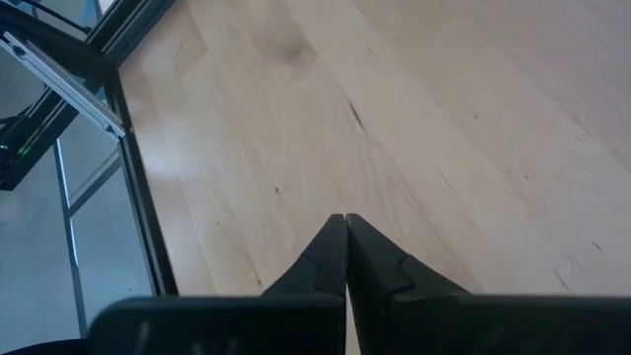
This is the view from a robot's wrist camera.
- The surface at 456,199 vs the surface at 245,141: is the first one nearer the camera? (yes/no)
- yes
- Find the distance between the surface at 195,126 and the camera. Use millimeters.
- 336 millimetres
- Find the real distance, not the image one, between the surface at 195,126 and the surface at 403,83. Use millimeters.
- 217 millimetres
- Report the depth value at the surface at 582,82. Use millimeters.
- 183 millimetres
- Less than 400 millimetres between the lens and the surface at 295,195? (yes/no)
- yes
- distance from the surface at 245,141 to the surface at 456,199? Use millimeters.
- 188 millimetres
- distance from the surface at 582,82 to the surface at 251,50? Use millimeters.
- 267 millimetres
